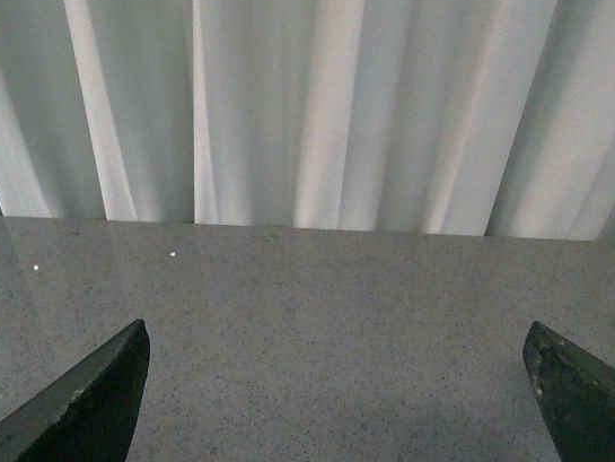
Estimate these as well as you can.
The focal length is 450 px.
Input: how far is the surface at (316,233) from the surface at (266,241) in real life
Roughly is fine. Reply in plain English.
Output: roughly 8cm
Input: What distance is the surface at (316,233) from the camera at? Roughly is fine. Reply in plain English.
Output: 68cm, roughly.
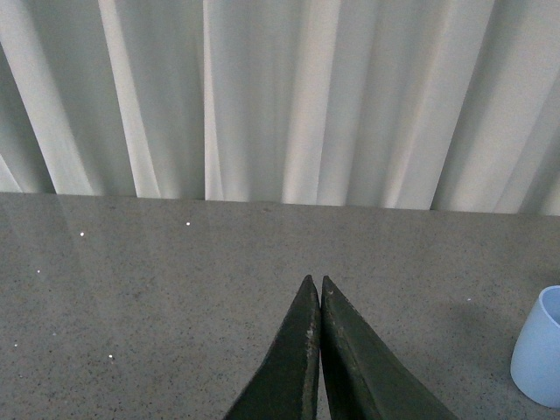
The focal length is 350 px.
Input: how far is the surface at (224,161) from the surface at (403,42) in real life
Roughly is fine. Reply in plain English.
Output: roughly 35cm
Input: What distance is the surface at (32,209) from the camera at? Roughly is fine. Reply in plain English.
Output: 64cm, roughly.
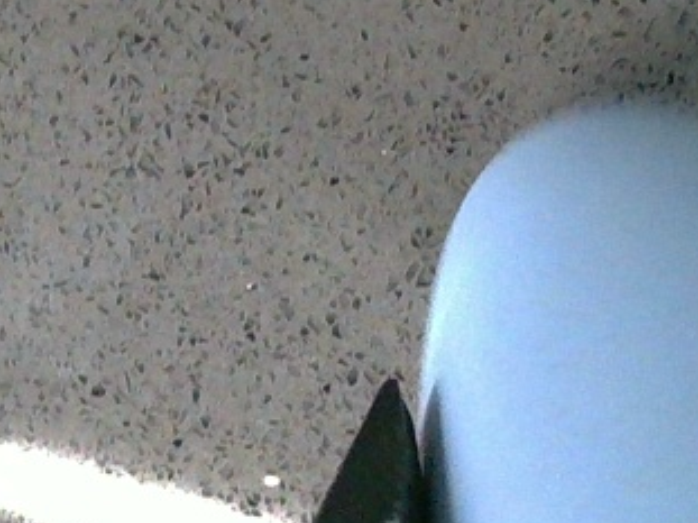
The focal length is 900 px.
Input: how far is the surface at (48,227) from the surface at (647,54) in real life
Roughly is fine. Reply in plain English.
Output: roughly 13cm
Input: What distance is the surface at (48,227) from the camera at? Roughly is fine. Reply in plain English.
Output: 20cm, roughly.
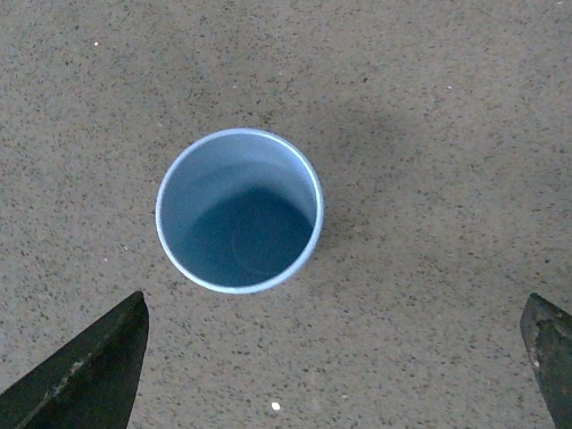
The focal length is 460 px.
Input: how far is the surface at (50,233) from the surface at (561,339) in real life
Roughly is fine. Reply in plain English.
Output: roughly 32cm
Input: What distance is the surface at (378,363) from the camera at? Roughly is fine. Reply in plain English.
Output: 28cm, roughly.
